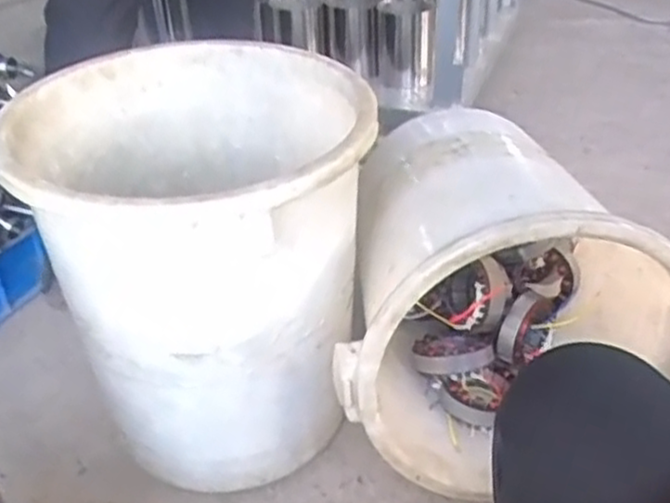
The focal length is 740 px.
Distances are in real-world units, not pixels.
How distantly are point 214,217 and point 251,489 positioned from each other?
46.0 centimetres

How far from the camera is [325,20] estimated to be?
158.3 centimetres

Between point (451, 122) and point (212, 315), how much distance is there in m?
0.575

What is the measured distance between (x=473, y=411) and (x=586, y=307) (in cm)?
23.1

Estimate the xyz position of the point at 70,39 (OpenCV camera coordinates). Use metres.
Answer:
(-0.397, -0.320, 1.131)

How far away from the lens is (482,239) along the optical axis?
75.8 centimetres

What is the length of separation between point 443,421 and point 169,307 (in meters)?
0.452

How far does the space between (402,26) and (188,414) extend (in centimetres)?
100.3

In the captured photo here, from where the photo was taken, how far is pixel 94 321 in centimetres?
82.2

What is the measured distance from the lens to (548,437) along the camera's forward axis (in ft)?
1.645

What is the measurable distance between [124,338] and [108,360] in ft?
0.252

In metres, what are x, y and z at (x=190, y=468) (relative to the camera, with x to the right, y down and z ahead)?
(-0.178, 0.268, 0.931)

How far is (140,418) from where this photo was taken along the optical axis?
90.2 centimetres

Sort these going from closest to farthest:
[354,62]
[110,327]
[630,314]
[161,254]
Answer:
1. [161,254]
2. [110,327]
3. [630,314]
4. [354,62]

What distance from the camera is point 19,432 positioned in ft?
3.610

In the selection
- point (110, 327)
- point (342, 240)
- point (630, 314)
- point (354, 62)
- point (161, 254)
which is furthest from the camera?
point (354, 62)

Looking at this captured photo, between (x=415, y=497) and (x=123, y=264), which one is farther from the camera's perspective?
(x=415, y=497)

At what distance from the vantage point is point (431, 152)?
1.074 metres

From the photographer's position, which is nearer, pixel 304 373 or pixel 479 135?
pixel 304 373

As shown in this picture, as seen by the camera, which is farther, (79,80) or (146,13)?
(146,13)

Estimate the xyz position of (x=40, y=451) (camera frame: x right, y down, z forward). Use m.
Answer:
(-0.414, 0.281, 1.070)

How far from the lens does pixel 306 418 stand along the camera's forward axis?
0.952 metres

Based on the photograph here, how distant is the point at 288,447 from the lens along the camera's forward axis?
3.146 feet
